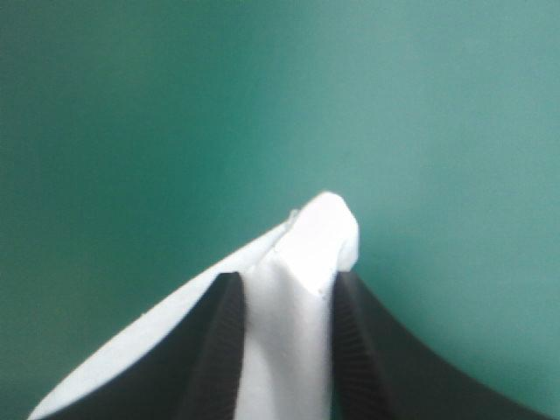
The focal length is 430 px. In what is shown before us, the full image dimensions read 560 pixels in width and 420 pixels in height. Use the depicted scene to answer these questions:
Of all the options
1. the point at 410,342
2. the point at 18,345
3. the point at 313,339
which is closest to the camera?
the point at 410,342

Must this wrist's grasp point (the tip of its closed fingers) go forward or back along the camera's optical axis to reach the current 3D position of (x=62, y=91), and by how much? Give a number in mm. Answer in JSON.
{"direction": "forward", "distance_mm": 33}

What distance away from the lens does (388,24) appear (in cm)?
13.9

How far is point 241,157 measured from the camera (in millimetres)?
140

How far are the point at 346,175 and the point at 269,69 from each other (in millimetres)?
44

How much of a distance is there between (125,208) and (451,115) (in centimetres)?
10.8

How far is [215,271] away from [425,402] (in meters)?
0.079

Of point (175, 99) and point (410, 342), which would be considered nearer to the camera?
point (410, 342)

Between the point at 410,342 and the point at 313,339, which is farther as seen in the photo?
the point at 313,339

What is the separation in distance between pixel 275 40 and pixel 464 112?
0.212 feet

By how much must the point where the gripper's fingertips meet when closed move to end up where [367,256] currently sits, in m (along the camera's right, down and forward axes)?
(0.025, -0.012, 0.007)

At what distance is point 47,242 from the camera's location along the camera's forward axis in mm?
147

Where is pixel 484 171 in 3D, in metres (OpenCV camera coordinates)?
(0.060, -0.005, 0.127)

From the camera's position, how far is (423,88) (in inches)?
5.28

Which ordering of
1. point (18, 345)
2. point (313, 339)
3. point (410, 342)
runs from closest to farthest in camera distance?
1. point (410, 342)
2. point (313, 339)
3. point (18, 345)

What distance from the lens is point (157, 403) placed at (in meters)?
0.063

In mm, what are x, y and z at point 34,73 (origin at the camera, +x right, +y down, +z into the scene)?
(-89, -42, 159)

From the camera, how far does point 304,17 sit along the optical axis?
0.145 m

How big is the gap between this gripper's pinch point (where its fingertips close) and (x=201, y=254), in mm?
32

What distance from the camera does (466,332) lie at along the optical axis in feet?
0.397

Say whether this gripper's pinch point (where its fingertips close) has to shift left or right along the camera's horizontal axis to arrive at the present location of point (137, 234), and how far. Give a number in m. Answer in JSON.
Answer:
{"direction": "left", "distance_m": 0.048}

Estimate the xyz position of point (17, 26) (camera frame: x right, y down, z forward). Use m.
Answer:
(-0.099, -0.061, 0.164)

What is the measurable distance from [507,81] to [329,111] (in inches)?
2.10

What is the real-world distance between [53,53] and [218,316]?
0.123 m

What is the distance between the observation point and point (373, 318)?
0.092m

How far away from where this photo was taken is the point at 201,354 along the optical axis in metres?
0.078
